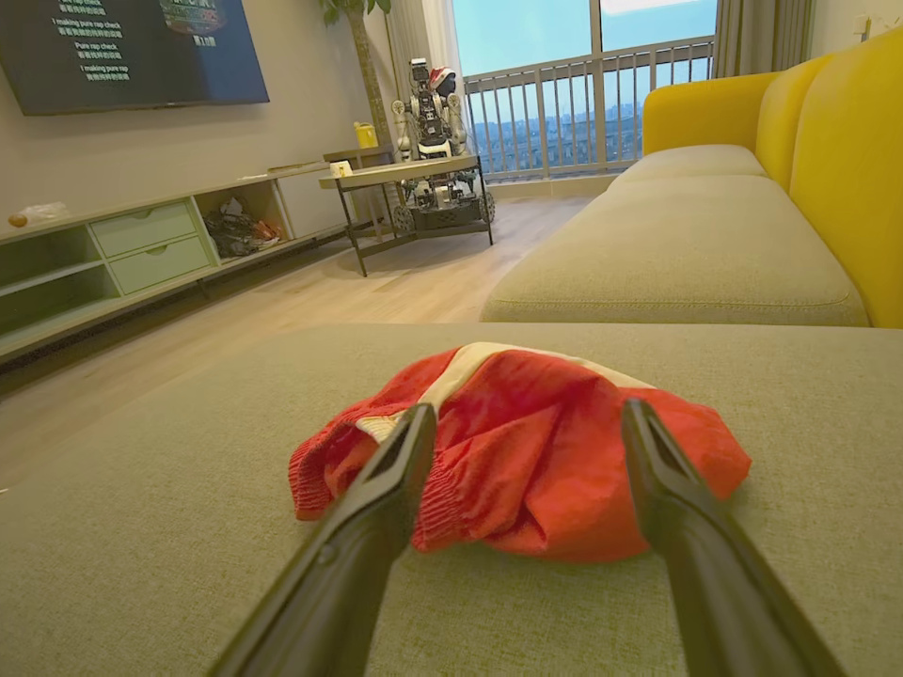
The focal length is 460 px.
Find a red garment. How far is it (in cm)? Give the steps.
Pixel: (526, 490)
Opposite edges: (514, 552), (526, 349)
Span in the image = √((526 − 514)² + (552 − 349)²) = 203 px
True span ≈ 9.6 cm
Depth = focal length × true span / span in the image = 460 × 9.6 / 203 = 21.8 cm
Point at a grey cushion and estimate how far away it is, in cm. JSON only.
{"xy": [103, 574], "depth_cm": 28.2}
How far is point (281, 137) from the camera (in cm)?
286.7
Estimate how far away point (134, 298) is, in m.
1.84
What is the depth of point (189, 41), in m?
2.25
